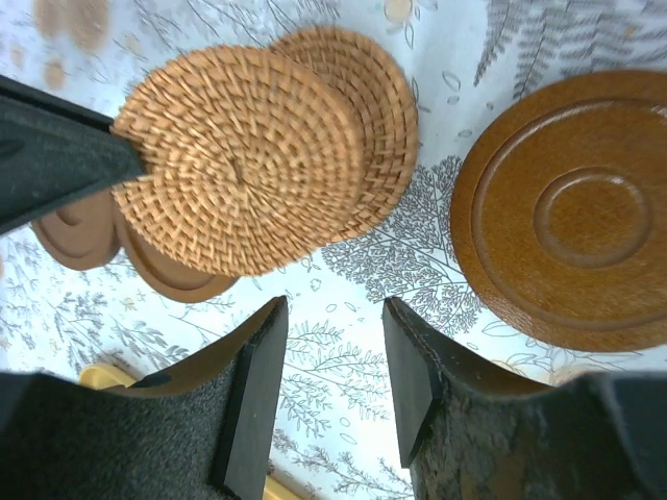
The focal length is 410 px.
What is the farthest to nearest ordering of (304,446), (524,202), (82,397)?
(304,446)
(524,202)
(82,397)

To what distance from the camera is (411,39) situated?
181mm

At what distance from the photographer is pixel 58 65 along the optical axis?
0.286 meters

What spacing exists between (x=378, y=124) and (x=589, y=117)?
0.085 metres

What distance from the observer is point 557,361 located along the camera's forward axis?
0.185 m

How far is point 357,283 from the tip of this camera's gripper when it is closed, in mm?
72

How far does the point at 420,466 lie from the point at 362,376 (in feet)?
0.498

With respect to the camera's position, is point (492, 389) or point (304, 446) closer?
point (492, 389)

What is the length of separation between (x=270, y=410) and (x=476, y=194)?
0.123 metres

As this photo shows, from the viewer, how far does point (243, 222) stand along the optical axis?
15.3 cm

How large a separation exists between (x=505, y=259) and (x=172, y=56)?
219mm

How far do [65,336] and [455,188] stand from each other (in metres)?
0.363

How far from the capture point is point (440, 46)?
0.177 metres

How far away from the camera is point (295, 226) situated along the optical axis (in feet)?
0.491

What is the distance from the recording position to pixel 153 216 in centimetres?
15.8

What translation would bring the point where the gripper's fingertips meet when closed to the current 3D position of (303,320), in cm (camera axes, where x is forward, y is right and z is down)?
(9.3, -1.9, 2.0)

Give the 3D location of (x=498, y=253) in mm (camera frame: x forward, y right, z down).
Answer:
(177, 70, 0)

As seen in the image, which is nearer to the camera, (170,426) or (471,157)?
(170,426)

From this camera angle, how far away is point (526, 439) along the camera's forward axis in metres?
0.043

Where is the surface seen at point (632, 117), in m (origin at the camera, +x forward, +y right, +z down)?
(0.145, 0.106, -0.049)

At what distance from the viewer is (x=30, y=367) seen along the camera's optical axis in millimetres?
402

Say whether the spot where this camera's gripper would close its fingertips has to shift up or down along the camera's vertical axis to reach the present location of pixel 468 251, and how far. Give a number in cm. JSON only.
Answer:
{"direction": "up", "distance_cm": 2.0}

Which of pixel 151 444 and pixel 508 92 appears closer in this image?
pixel 151 444

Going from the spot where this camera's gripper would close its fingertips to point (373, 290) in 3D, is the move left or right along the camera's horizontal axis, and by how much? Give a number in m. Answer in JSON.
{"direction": "right", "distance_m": 0.020}

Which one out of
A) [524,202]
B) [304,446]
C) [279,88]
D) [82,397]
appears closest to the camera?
[82,397]

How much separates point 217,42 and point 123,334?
0.231m

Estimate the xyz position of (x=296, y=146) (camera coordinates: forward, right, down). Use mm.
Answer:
(136, -14, -36)
